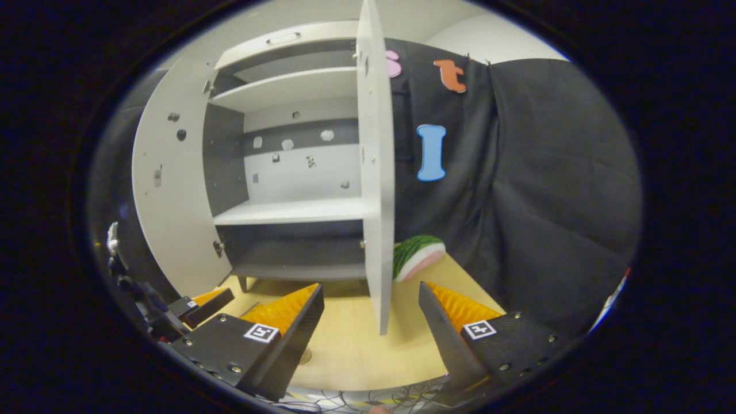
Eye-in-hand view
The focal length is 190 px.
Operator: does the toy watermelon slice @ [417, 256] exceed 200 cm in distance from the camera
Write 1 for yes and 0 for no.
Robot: 0
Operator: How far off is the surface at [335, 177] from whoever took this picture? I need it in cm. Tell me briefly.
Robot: Looks like 67.9 cm.
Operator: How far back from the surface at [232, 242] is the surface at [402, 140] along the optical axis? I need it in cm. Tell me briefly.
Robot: Depth difference is 22.8 cm.
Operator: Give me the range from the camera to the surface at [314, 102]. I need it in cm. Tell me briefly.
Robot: Roughly 57.6 cm.
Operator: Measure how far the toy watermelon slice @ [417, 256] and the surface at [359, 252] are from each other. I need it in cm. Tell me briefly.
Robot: Around 21.2 cm.
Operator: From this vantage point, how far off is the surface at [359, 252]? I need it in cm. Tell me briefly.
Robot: Estimated at 63.6 cm.
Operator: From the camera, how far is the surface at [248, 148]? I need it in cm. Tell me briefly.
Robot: That's 59.3 cm.
